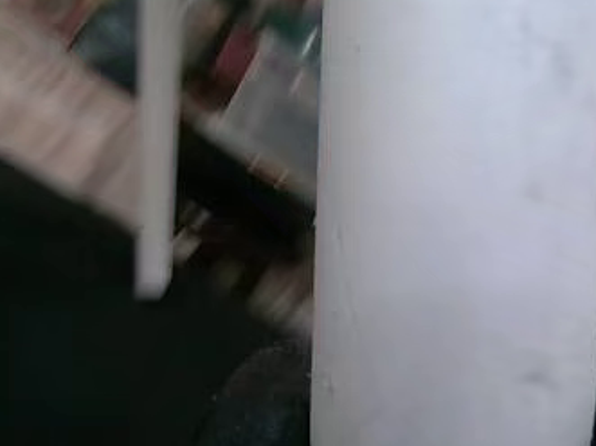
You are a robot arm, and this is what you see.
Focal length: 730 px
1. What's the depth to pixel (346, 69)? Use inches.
around 2.6in
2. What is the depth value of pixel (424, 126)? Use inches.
around 2.4in
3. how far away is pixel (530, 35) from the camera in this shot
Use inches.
around 2.4in
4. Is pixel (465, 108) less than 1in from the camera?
no
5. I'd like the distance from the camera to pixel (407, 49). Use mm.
around 62mm
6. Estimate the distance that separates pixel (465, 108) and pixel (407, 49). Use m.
around 0.007m
